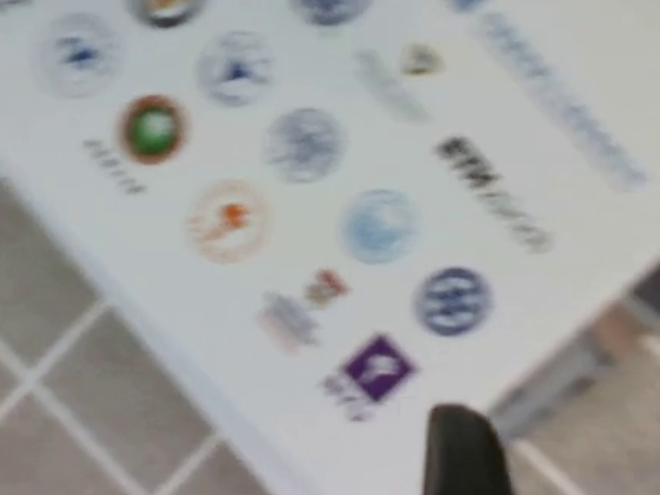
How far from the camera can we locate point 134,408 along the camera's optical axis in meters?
0.253

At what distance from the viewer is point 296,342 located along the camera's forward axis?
0.234 metres

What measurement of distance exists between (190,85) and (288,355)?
7.2cm

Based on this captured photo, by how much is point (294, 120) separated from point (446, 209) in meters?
0.043

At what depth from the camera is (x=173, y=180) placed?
0.232 meters

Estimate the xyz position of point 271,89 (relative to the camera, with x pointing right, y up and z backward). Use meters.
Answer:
(-0.014, 0.039, -0.229)

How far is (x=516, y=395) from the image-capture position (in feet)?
0.777

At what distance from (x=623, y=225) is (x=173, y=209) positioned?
109 mm

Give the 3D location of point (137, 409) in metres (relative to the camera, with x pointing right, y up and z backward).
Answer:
(-0.052, -0.044, -0.253)

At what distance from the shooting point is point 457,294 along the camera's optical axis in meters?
0.230

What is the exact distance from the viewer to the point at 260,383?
0.241 m

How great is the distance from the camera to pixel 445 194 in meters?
0.227

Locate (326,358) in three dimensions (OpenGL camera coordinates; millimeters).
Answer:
(-1, -28, -234)

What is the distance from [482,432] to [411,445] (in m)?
0.130

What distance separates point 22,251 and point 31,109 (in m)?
0.041

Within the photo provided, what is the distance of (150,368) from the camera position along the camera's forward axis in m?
0.251

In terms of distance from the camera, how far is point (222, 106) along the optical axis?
230 mm

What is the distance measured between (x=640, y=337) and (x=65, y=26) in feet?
0.534
